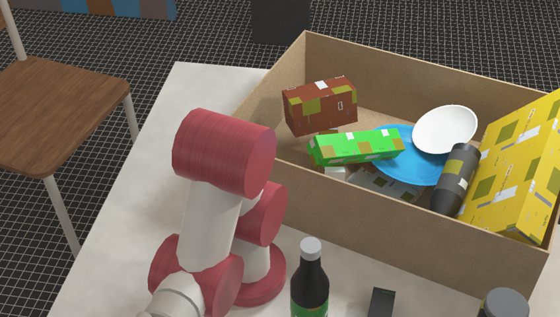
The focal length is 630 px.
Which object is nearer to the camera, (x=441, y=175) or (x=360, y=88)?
(x=441, y=175)

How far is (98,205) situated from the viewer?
2.166 m

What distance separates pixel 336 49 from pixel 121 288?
0.683 metres

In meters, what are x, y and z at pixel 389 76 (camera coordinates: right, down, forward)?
(0.239, -0.180, 1.371)

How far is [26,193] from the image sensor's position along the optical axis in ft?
7.261

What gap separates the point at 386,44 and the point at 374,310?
1992 millimetres

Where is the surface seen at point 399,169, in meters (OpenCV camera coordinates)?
(0.232, 0.021, 1.215)

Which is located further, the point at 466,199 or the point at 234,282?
the point at 466,199

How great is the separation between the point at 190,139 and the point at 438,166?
590 millimetres

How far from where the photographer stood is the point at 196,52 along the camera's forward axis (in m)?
2.823

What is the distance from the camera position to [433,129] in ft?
4.268

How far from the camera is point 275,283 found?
107.7cm

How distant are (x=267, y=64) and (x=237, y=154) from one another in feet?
6.475

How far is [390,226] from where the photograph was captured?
1.073 metres

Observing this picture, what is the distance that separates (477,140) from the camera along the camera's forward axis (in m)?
1.371

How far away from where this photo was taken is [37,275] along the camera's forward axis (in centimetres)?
195.8

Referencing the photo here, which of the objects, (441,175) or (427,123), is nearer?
(441,175)
